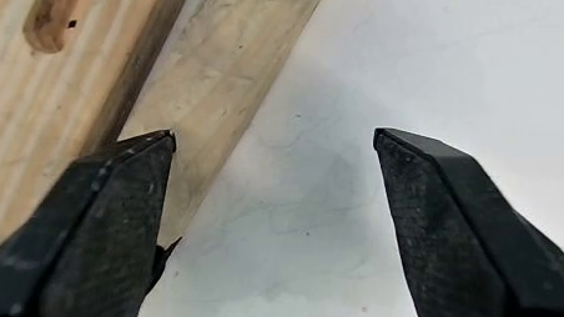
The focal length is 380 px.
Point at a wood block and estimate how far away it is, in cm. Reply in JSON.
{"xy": [206, 91], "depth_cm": 10.2}
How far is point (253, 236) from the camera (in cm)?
11.0
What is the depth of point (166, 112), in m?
0.103
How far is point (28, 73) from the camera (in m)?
0.096
